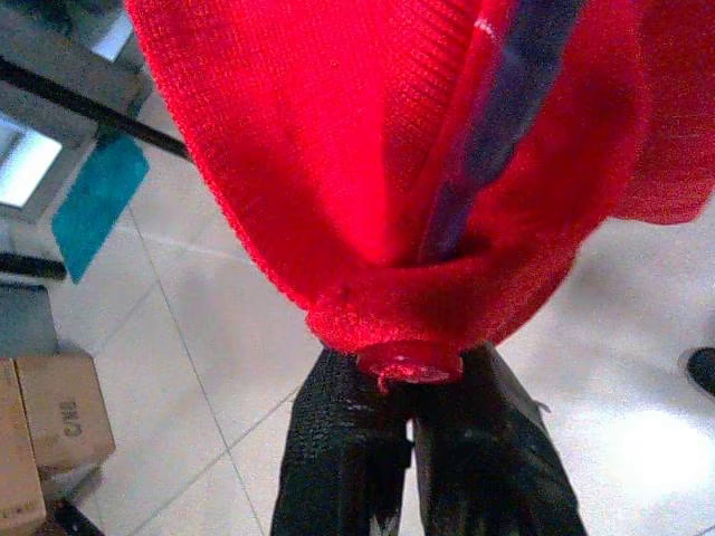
(1) Tell me how far into the scene the surface at <345, 236> sits, measured from the camera.
(a) 55 millimetres
(b) 77 millimetres
Solution: (b)
(2) Need depth of the surface at <553, 208> from the camera.
(a) 97 millimetres
(b) 66 millimetres
(c) 45 millimetres
Solution: (b)
(3) How far away does the surface at <671, 418> sit from the point where this was shot?
(a) 1298 millimetres
(b) 651 millimetres
Solution: (b)
(4) Tell me the distance from the viewpoint to the surface at <419, 304>.
(a) 61 millimetres
(b) 127 millimetres
(c) 264 millimetres
Solution: (a)
(5) how far away is the surface at <261, 91> from the camera in this shot
(a) 40 millimetres
(b) 80 millimetres
(c) 157 millimetres
(d) 311 millimetres
Solution: (b)
(6) At what distance from the camera does the surface at <634, 332> appear?
(a) 691 millimetres
(b) 369 millimetres
Solution: (a)
(7) How far does the camera sit from the surface at <679, 431>?
(a) 1205 millimetres
(b) 644 millimetres
(c) 344 millimetres
Solution: (b)
